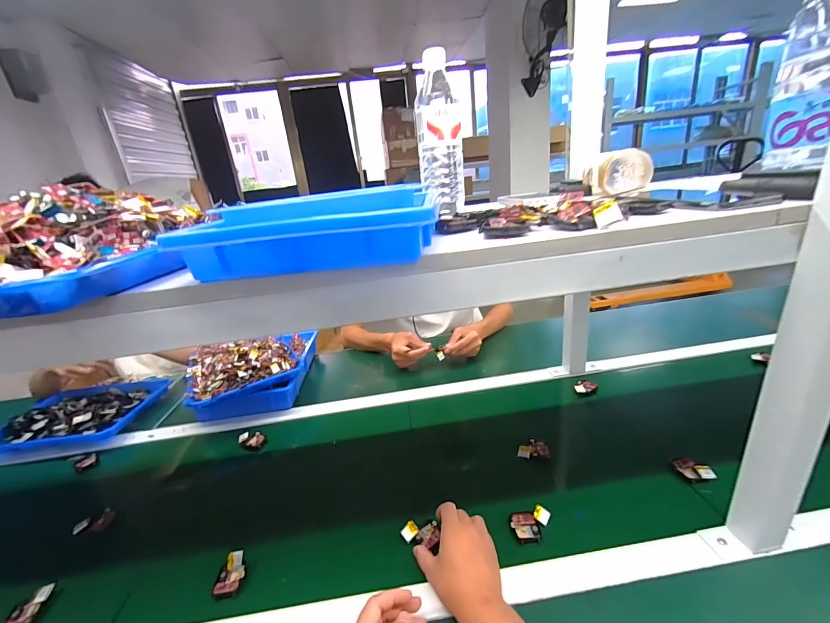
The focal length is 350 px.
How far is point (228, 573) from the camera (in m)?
0.469
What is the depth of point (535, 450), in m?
0.630
